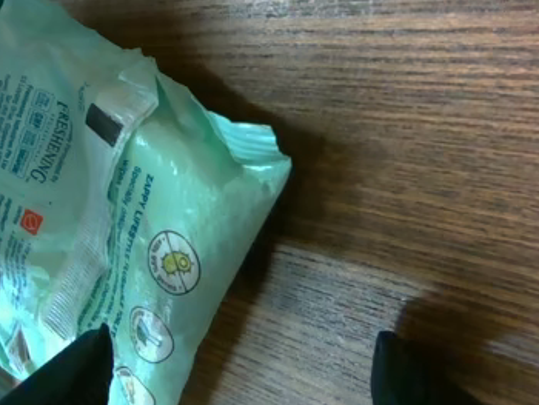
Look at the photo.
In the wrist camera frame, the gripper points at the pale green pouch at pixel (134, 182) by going up.
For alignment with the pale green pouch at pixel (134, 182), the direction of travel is left.
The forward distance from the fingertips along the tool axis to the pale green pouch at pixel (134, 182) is 17 mm.
